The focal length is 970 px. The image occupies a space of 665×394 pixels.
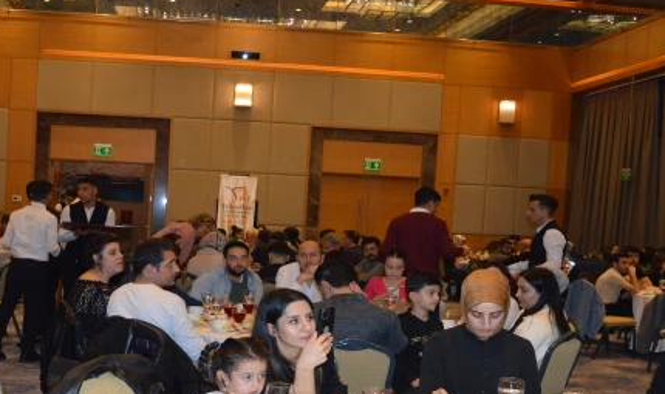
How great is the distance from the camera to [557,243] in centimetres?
879

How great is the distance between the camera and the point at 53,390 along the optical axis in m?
2.84

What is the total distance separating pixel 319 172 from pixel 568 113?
4.29 m

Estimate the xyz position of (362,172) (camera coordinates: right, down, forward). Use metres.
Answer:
(0.48, -0.40, 15.78)

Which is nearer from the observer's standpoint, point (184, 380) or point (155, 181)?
point (184, 380)

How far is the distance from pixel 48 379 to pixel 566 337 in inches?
104

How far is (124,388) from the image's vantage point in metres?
3.05

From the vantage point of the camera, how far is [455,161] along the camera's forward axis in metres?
15.9

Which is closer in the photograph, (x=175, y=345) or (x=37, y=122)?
(x=175, y=345)

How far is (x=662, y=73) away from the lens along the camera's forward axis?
14.1 metres

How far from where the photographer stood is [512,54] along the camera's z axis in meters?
16.1

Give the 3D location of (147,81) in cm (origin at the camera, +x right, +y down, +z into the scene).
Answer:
(-288, -180, 1501)

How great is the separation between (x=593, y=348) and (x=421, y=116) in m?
5.86

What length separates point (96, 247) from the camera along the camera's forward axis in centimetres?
575

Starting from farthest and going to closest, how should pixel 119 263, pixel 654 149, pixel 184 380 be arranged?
pixel 654 149 → pixel 119 263 → pixel 184 380

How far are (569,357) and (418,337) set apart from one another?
0.83 meters

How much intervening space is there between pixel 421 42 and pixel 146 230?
5340 mm

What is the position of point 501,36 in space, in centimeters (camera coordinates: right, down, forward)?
(272, -258, 1603)

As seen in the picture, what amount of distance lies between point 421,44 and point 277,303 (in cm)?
1258

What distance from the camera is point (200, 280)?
22.8 feet

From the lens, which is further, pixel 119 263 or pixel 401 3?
pixel 401 3

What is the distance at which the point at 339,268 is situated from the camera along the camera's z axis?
5.44m

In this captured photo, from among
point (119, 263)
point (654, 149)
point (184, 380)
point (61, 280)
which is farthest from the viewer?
point (654, 149)
